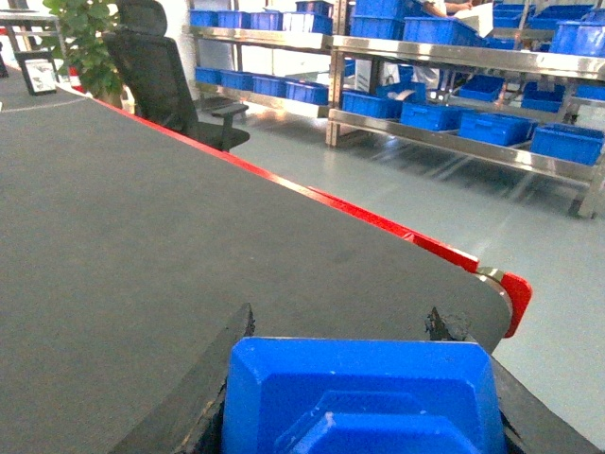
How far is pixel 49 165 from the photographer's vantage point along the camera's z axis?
2.554ft

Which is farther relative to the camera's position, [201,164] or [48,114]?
[48,114]

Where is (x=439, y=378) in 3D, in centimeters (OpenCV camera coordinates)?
(2.1, 2.3, 6.2)

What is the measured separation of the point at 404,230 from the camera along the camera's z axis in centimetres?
59.3

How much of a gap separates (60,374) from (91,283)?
0.14 meters

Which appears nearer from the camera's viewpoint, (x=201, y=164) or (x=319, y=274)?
(x=319, y=274)

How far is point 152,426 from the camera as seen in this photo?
6.2 centimetres

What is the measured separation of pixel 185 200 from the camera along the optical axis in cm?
66.1

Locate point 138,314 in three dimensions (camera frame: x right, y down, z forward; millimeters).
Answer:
(-185, 83, 407)

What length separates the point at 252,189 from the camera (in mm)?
711

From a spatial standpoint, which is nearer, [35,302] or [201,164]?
[35,302]

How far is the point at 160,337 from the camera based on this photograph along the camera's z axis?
1.248ft

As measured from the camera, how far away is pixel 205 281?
0.46m

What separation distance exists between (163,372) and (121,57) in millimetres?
1971

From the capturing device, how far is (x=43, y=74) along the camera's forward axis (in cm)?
128.9

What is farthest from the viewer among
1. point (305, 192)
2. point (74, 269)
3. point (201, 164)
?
point (201, 164)

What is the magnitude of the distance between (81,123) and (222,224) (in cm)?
72.9

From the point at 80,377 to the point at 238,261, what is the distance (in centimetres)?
22.0

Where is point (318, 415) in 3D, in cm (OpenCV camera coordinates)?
(0.1, 2.8, 6.0)

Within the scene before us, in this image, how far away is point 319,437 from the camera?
5.5cm

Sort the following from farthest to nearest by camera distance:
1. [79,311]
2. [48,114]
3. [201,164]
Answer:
[48,114] → [201,164] → [79,311]

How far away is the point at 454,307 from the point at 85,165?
0.75 m

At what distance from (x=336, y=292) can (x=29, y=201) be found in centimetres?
54.7
